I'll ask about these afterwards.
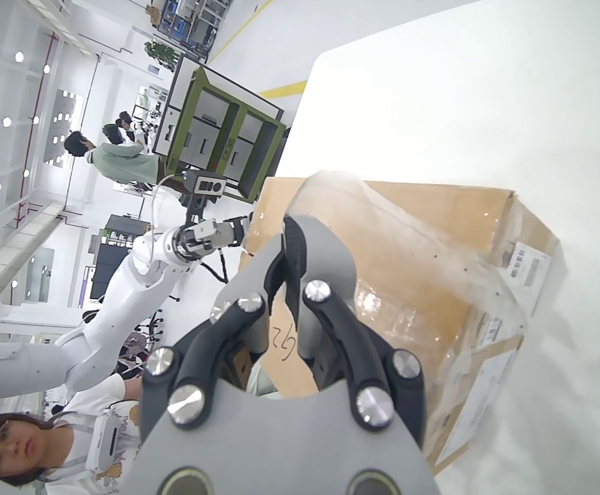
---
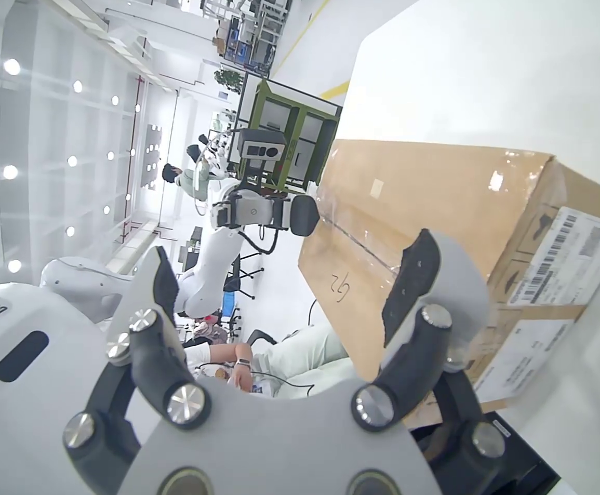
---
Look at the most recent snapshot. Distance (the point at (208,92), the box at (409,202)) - 24.3 ft.
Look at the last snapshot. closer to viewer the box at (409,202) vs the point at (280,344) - The box at (409,202).
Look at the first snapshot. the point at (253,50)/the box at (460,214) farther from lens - The point at (253,50).
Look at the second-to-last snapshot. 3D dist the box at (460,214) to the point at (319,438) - 0.5 ft.
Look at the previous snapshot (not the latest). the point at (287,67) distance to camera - 7.4 ft.
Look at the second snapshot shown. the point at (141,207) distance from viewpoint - 20.4 ft.
